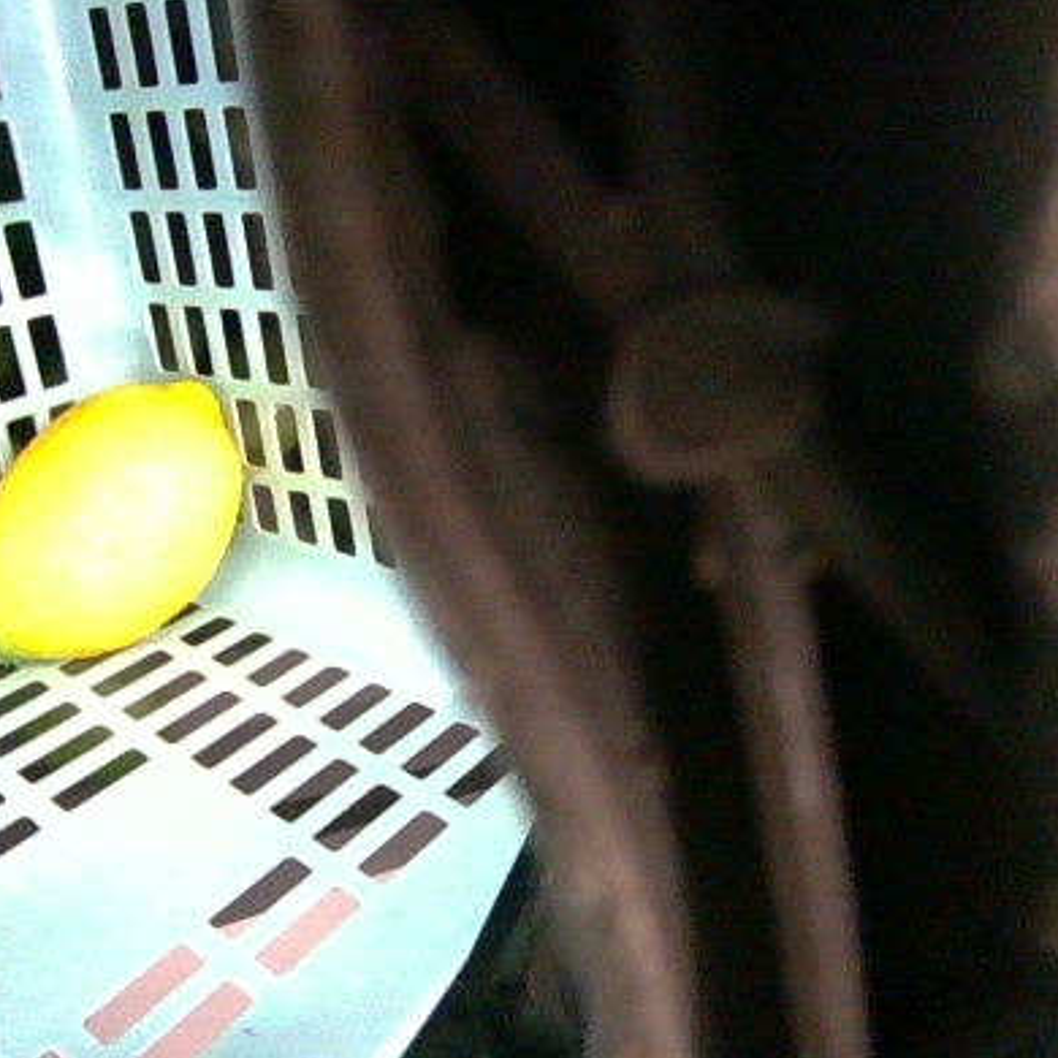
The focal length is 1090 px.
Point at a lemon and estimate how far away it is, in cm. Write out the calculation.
Location: (107, 519)
Endpoints: (101, 391), (117, 650)
Apparent size = √((117 − 101)² + (650 − 391)²) = 259 px
Real size ≈ 7.6 cm
Distance = focal length × real size ÷ apparent size = 1090 × 7.6 ÷ 259 = 32.0 cm
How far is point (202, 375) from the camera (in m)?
0.33
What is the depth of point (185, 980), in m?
0.23
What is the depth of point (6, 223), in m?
0.31
